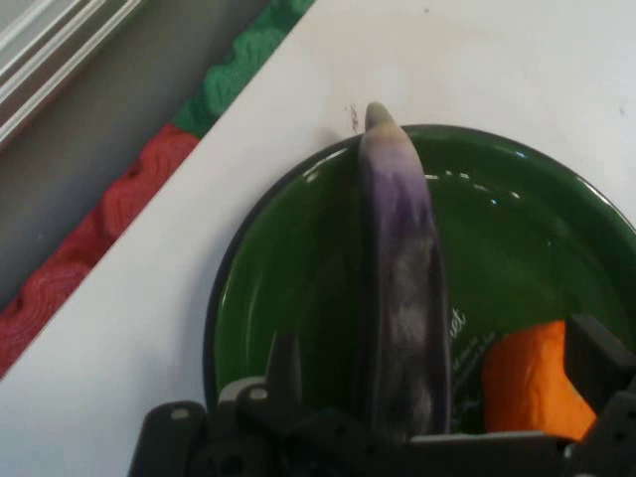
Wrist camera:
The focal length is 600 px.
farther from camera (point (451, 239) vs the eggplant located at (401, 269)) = Point (451, 239)
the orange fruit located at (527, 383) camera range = 260 mm
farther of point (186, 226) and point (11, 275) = Point (11, 275)
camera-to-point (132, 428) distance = 271 mm
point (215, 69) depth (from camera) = 595 mm
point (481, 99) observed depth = 357 mm
